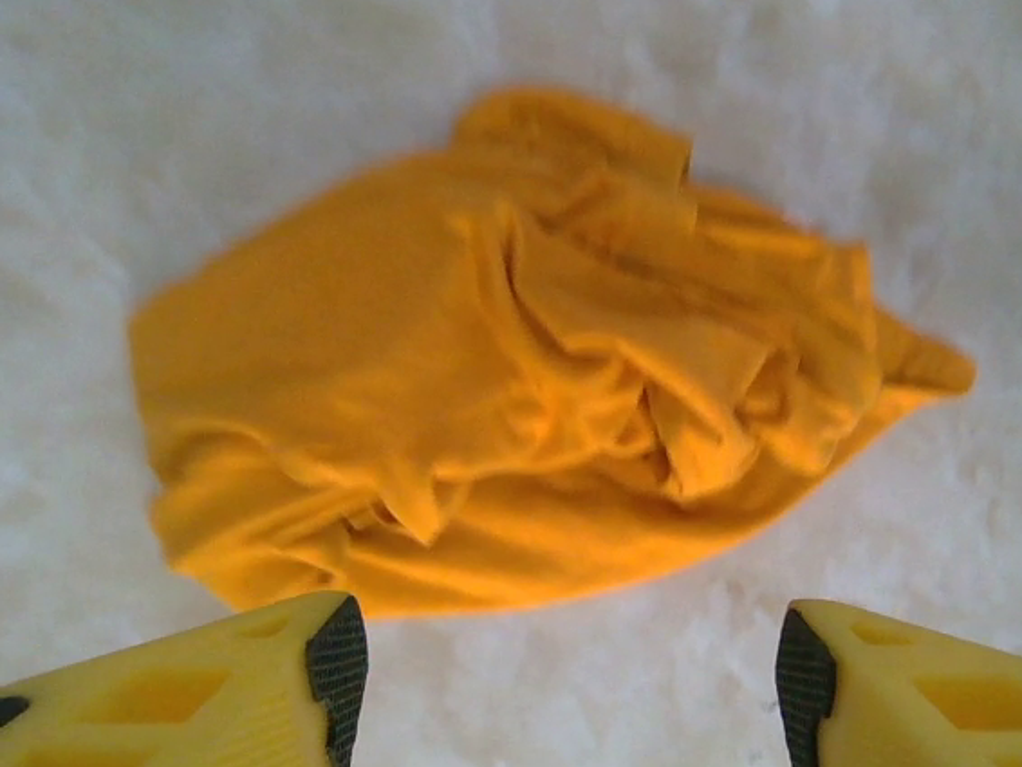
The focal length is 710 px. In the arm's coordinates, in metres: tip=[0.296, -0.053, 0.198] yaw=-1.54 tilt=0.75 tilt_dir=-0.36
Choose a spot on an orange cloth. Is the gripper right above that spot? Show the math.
Orange cloth: at (531, 367)
Where the gripper would land: (413, 571)
Gap right in the picture ≈ 0.028 m
Gap up in the picture ≈ 0.065 m
Picture right, in the arm's axes = (cos(yaw), sin(yaw)) = (cos(-1.54), sin(-1.54)) = (0.031, -1.000)
Picture up, in the arm's axes = (-sin(yaw), cos(yaw)) = (1.000, 0.031)
Move = gap right × picture right + gap up × picture up = 0.028 × (0.031, -1.000) + 0.065 × (1.000, 0.031) = (0.066, -0.026) m
Target = tip + move = (0.296, -0.053) + (0.066, -0.026) = (0.362, -0.079) m
Length of the move = √(0.066² + (-0.026)²) = 0.071 m
Lined up (within 0.02 m)? 0.071 ≥ 0.02, so no
